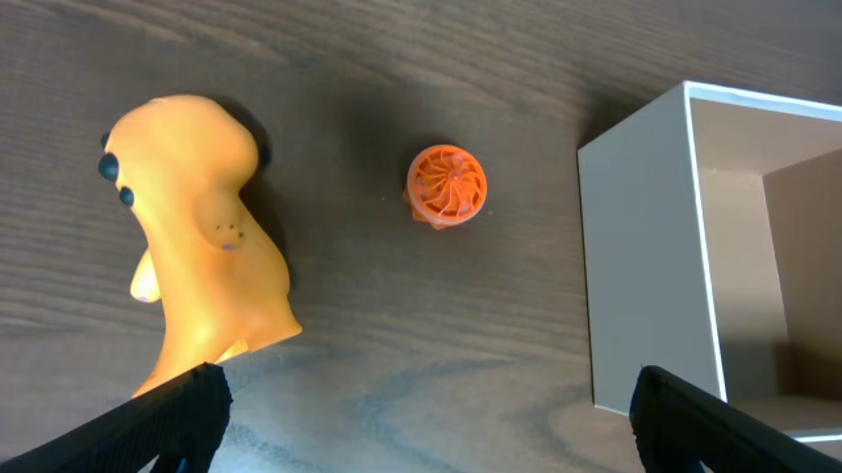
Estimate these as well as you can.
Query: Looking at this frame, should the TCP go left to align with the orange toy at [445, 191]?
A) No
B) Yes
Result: A) No
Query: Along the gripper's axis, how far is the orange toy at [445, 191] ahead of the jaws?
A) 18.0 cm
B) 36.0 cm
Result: A) 18.0 cm
